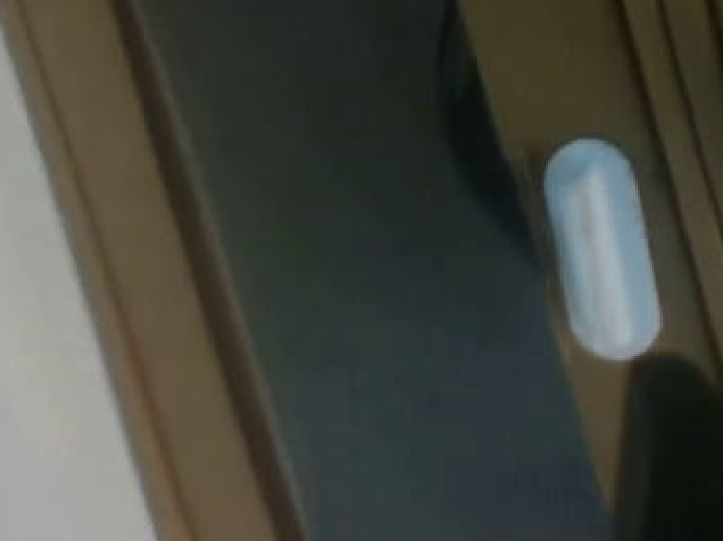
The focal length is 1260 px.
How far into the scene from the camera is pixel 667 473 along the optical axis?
9.3 centimetres

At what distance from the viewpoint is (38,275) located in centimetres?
28.1

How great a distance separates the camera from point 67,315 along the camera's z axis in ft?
0.938

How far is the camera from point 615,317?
0.709ft

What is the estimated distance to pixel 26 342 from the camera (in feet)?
0.897

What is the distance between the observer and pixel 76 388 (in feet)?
0.929
